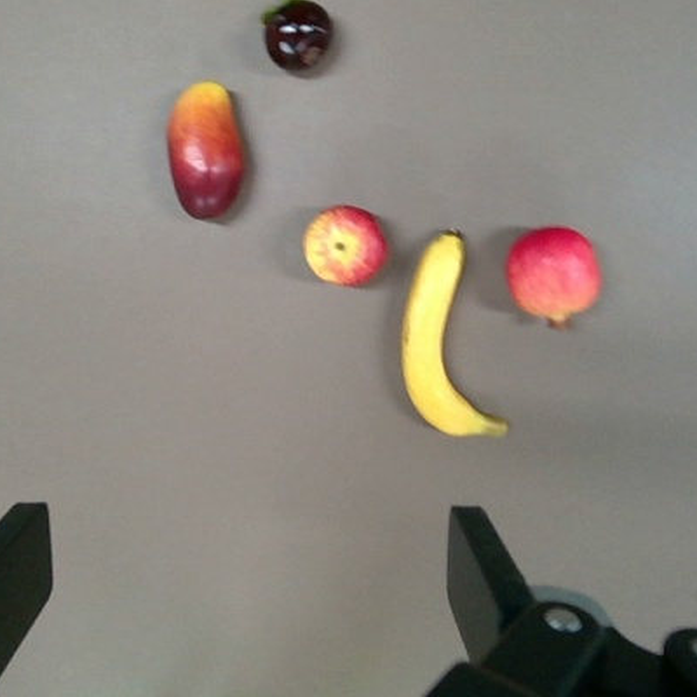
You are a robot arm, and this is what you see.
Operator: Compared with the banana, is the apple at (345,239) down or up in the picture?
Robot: up
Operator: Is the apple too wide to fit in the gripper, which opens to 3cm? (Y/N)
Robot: Y
